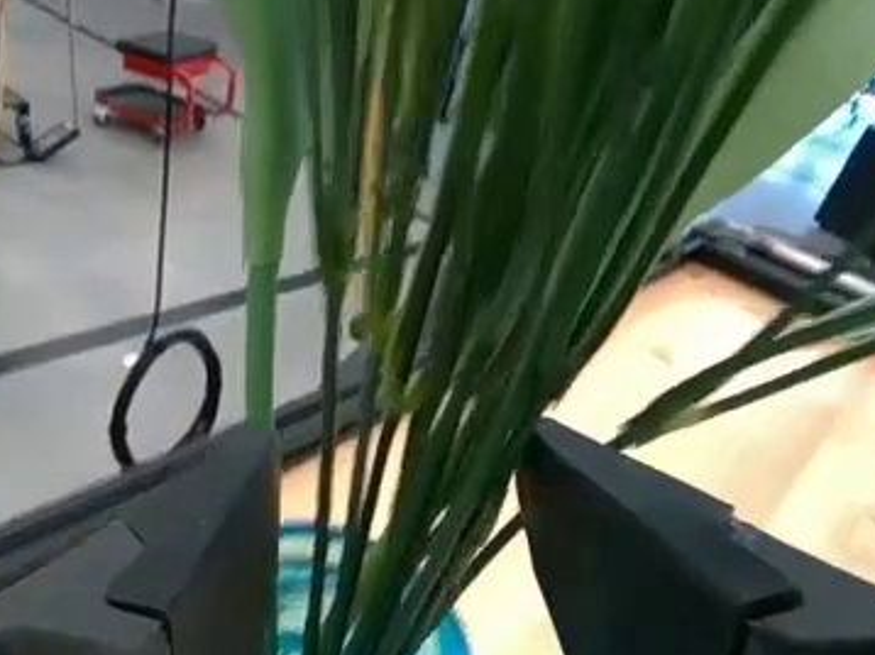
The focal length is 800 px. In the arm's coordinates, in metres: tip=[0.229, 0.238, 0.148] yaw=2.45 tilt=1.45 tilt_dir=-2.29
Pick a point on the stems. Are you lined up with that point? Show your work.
Stems: at (470, 250)
Where the gripper would land if lowered vertically: (402, 470)
Offset right in the image ≈ -0.001 m
Offset up in the image ≈ -0.003 m
Image right, in the arm's axes = (cos(yaw), sin(yaw)) = (cos(2.45), sin(2.45)) = (-0.770, 0.638)
Image up, in the arm's axes = (-sin(yaw), cos(yaw)) = (-0.638, -0.770)
Move = offset right × image right + offset up × image up = -0.001 × (-0.770, 0.638) + (-0.003) × (-0.638, -0.770) = (0.003, 0.002) m
Goal = tip + move = (0.229, 0.238) + (0.003, 0.002) = (0.232, 0.240) m
Distance to move = √(0.003² + 0.002²) = 0.004 m
Lined up (within 0.02 m)? 0.004 < 0.02, so yes
